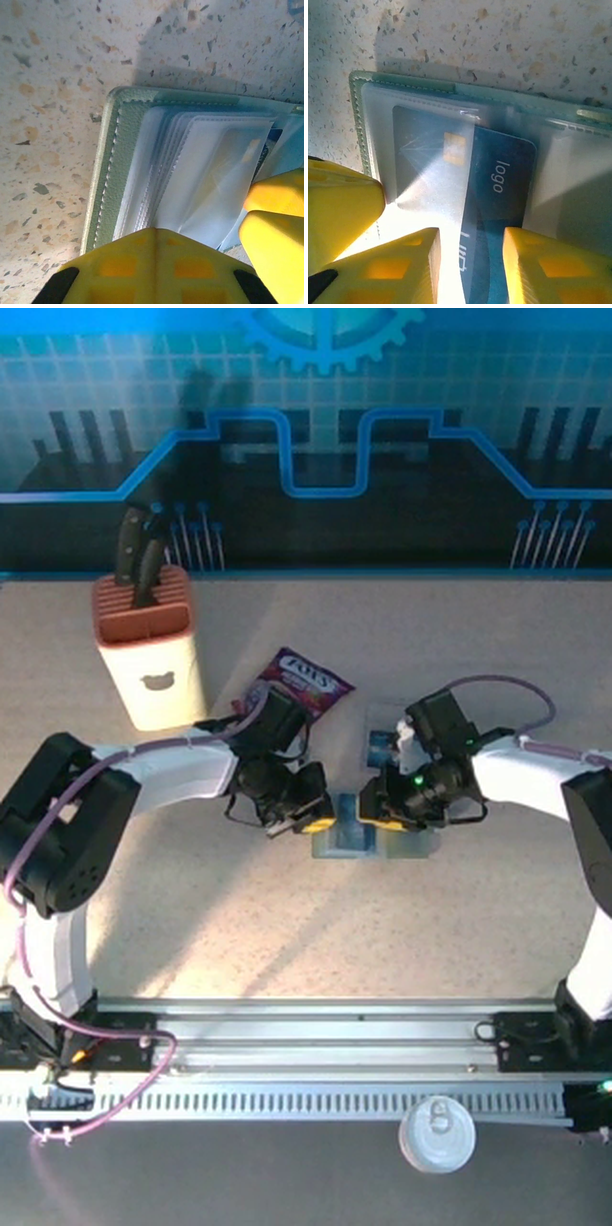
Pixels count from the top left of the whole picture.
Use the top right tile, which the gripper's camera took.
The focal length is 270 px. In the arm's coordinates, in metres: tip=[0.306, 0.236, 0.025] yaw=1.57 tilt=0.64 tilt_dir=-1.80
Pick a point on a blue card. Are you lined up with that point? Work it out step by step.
Blue card: pixel (500, 180)
Spot straight below the gripper: (481, 232)
Gap right in the image ≈ 0.006 m
Gap up in the image ≈ 0.023 m
Image right, in the arm's axes = (cos(yaw), sin(yaw)) = (cos(1.57), sin(1.57)) = (0.001, 1.000)
Image up, in the arm's axes = (-sin(yaw), cos(yaw)) = (-1.000, 0.001)
Move = gap right × image right + gap up × image up = 0.006 × (0.001, 1.000) + 0.023 × (-1.000, 0.001) = (-0.023, 0.006) m
Goal = tip + move = (0.306, 0.236) + (-0.023, 0.006) = (0.283, 0.242) m
Length of the move = √((-0.023)² + 0.006²) = 0.024 m
Lined up (within 0.02 m)? 0.024 ≥ 0.02, so no
